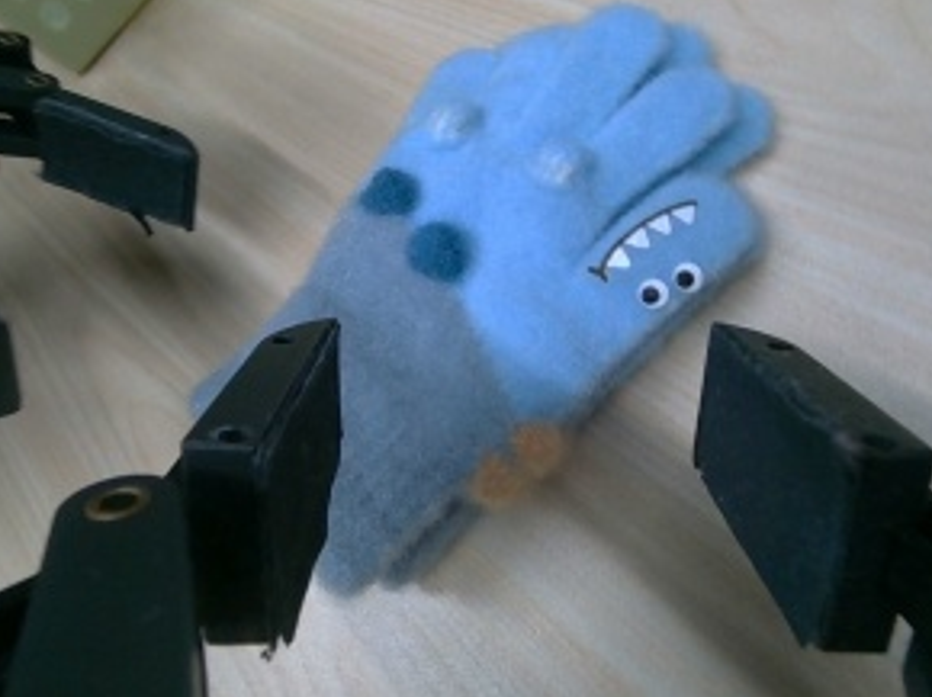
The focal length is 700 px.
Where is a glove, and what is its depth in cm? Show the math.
Pixel: (544, 229)
Edges: (370, 178), (602, 396)
Apparent size = √((602 − 370)² + (396 − 178)²) = 318 px
Physical size ≈ 6.9 cm
Depth = focal length × physical size ÷ apparent size = 700 × 6.9 ÷ 318 = 15.2 cm
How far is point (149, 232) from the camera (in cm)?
22.1
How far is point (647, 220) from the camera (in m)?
0.143
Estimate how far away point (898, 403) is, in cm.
12.2
